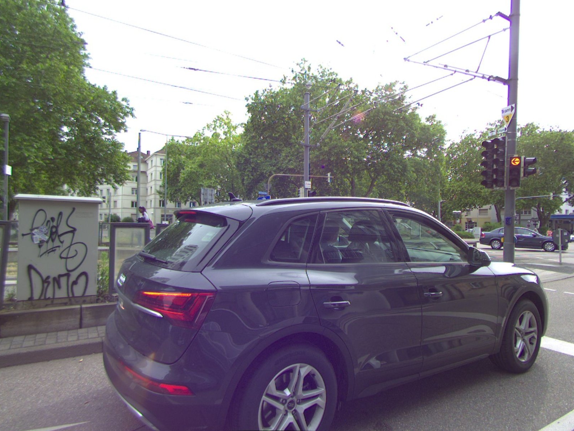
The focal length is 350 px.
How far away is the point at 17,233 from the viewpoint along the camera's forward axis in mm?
3794

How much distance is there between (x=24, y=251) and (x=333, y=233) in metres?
3.41

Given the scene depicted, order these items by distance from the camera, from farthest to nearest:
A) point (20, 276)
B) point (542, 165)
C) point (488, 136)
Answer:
point (542, 165)
point (488, 136)
point (20, 276)

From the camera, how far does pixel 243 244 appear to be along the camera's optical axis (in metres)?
2.16

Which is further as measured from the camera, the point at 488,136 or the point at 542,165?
the point at 542,165

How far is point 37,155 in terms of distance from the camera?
97.5 ft

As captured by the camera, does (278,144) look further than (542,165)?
No

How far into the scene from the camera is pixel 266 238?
89.2 inches

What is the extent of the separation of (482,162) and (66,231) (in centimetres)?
1060

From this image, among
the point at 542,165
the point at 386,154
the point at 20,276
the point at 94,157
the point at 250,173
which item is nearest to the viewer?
the point at 20,276

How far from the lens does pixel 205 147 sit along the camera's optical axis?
56357 mm

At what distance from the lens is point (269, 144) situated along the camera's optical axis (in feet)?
153

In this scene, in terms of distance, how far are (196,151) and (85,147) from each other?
112ft

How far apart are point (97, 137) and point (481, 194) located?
3030 inches

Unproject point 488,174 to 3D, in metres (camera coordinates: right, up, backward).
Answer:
(5.71, 1.12, -10.24)

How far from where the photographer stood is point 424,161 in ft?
139

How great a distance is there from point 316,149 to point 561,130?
157ft

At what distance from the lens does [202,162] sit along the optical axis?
62.6 metres

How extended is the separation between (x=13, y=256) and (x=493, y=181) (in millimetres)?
10895

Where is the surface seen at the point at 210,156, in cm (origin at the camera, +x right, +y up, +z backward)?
(-1203, 886, -5466)

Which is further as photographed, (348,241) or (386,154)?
(386,154)

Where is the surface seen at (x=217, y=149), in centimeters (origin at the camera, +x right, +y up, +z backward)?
(-1070, 959, -5366)

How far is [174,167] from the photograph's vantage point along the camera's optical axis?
6172 cm
